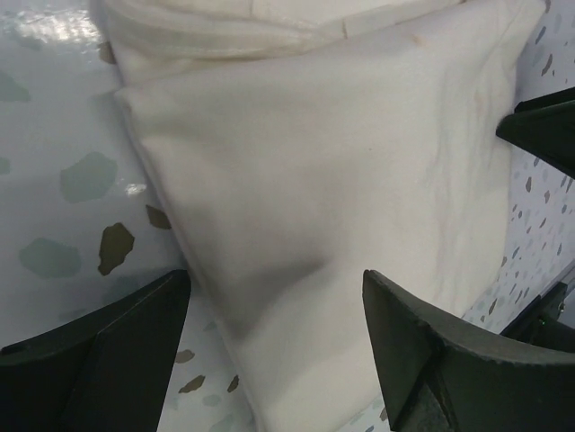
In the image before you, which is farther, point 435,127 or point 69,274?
point 435,127

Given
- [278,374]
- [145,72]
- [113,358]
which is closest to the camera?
[113,358]

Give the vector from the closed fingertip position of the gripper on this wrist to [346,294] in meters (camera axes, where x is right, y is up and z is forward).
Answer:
(0.035, -0.014, 0.031)

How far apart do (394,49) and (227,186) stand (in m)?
0.099

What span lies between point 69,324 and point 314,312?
108mm

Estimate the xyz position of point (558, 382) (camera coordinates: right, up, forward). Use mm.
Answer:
(34, -21, 45)

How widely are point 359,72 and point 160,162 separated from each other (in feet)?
0.296

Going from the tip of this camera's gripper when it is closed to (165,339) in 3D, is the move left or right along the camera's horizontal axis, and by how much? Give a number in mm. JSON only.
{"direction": "left", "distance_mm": 36}

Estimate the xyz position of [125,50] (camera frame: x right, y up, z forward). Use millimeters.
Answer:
(-55, 55, 114)

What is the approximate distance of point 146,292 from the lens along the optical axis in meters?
0.112

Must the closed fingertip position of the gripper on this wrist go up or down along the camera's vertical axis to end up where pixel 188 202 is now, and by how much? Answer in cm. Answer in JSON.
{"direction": "up", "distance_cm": 3.1}

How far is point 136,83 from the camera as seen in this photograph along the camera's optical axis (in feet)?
0.389

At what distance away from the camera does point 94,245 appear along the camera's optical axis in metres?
0.127

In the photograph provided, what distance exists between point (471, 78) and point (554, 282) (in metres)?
0.457

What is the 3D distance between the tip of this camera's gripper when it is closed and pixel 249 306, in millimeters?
18

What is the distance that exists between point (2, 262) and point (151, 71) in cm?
7.9

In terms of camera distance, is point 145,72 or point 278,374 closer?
point 145,72

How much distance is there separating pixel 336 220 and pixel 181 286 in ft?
0.245

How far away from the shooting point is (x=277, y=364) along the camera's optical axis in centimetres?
16.5

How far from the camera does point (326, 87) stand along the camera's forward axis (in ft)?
0.467

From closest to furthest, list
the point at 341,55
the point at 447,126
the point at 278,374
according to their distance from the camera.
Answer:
the point at 341,55
the point at 278,374
the point at 447,126

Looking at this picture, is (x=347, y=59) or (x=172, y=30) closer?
(x=172, y=30)

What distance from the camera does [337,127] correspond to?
15.1 cm

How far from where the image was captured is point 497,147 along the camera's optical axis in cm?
24.2

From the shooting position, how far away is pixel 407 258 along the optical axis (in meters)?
0.203

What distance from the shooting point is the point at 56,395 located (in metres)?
0.064

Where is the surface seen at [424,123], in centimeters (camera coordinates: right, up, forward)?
(6.7, 4.9, 17.9)
